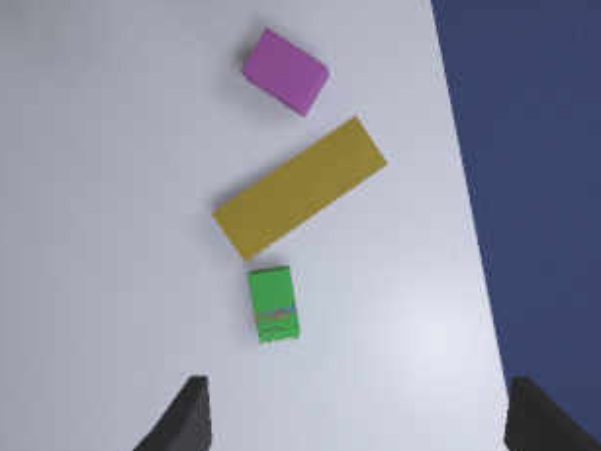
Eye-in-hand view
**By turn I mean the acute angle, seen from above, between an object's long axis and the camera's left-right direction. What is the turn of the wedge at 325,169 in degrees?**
35 degrees.

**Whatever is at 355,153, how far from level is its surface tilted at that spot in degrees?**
9 degrees.

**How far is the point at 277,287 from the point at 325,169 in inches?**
4 in.

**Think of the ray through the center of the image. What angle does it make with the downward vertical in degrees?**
7 degrees.

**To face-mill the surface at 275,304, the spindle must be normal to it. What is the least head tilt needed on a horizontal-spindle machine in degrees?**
90 degrees.

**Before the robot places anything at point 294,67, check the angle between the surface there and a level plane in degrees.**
0 degrees.

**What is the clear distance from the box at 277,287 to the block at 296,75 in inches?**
5 in.

